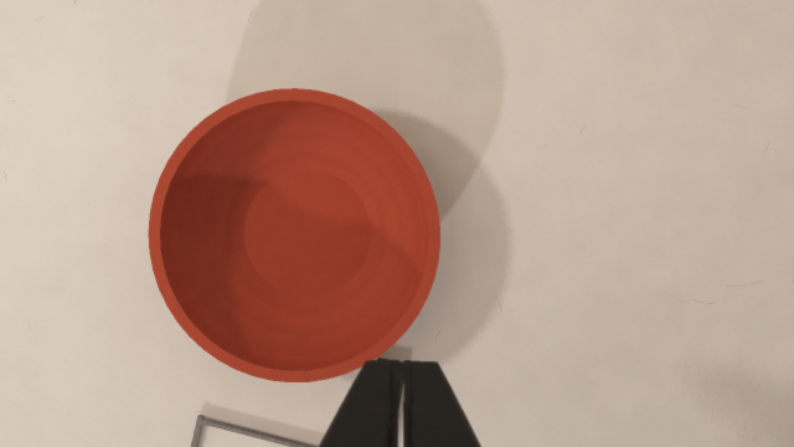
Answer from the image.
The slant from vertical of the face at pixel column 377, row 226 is 65°.
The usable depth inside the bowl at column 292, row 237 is 26 millimetres.
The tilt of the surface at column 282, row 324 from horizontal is 32°.
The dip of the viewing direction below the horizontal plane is 87°.
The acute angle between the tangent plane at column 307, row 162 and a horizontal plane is 25°.
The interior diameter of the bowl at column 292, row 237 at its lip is 105 millimetres.
